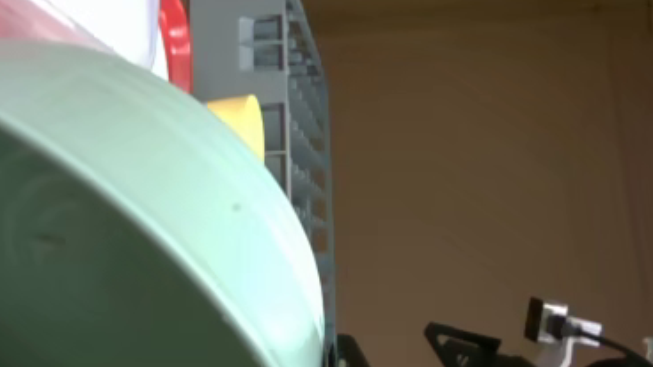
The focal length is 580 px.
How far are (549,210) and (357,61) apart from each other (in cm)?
44.8

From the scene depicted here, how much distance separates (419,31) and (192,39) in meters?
0.613

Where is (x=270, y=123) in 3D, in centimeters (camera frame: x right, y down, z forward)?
(-5.6, -6.0, 56.9)

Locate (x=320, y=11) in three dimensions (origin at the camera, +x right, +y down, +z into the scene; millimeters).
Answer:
(-12, -303, 1002)

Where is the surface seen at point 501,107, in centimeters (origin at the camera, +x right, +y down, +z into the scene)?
(32.2, -14.2, 106.2)

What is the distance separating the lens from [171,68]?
51.4cm

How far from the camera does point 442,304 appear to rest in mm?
1052

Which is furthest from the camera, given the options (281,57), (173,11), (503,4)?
(503,4)

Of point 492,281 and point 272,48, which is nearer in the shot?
point 272,48

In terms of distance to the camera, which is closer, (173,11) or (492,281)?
(173,11)

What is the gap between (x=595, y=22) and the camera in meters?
1.050

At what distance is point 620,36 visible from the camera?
1.044 metres

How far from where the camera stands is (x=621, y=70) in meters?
1.041

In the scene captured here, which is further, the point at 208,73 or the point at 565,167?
the point at 565,167

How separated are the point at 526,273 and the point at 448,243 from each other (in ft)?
0.485

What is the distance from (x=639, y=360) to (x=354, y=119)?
0.682 meters

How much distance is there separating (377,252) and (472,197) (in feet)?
0.665

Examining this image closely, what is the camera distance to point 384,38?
1097 millimetres

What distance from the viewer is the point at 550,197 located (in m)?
1.046

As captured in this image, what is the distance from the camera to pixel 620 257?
1.034 metres

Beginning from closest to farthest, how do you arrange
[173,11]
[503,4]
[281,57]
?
[173,11] < [281,57] < [503,4]

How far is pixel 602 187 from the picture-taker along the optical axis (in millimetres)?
1038

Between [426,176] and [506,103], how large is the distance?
0.654 ft
